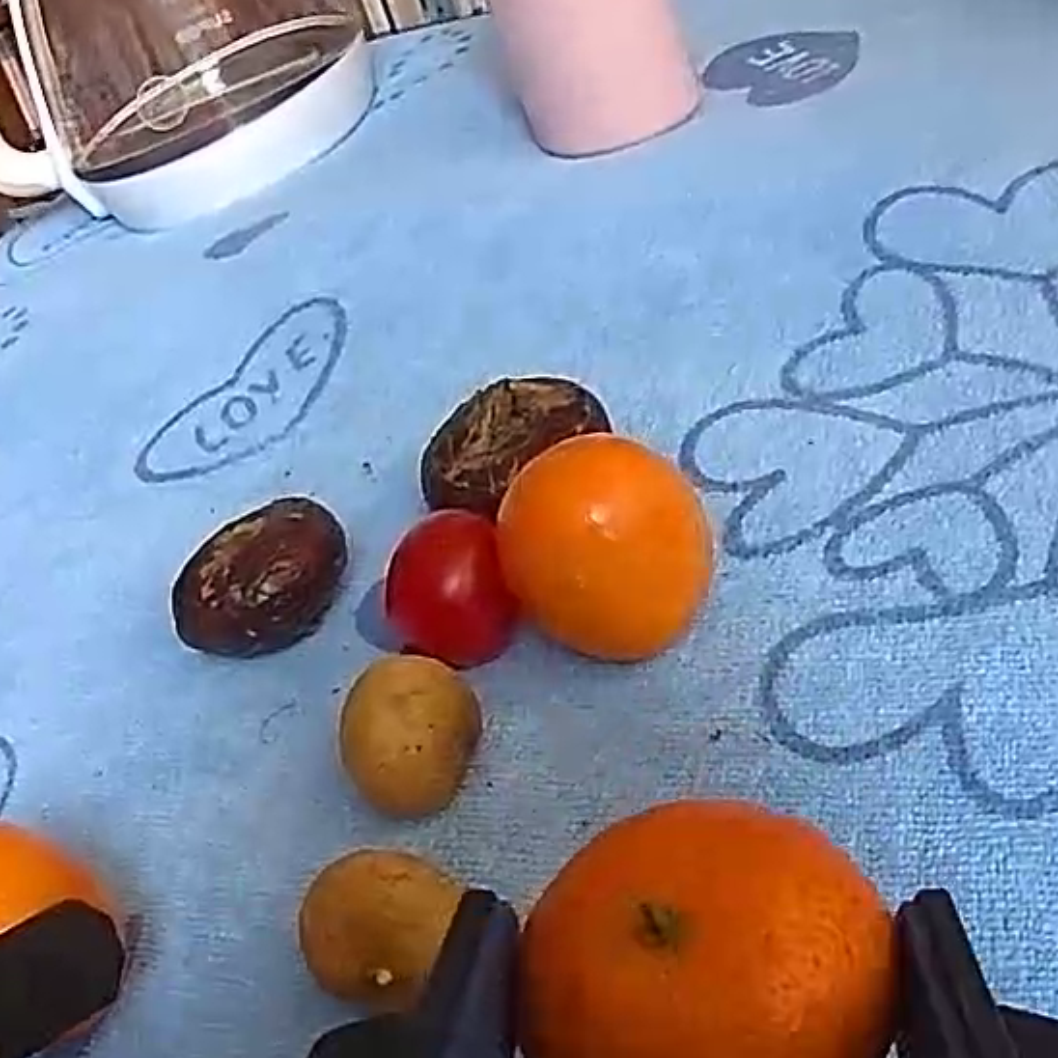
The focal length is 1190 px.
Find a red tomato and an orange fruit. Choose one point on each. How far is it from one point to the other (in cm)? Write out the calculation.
Red tomato: at (445, 578), depth ≈ 21.6 cm
Orange fruit: at (703, 970), depth ≈ 10.2 cm
Difference across the image ≈ 6.1 cm
Depth difference = 21.6 − 10.2 = 11.4 cm
Distance = √(difference across the image² + depth difference²) = √(6.1² + 11.4²) = 12.9 cm
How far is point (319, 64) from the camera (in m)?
0.455
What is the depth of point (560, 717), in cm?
21.2
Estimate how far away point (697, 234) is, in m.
0.327
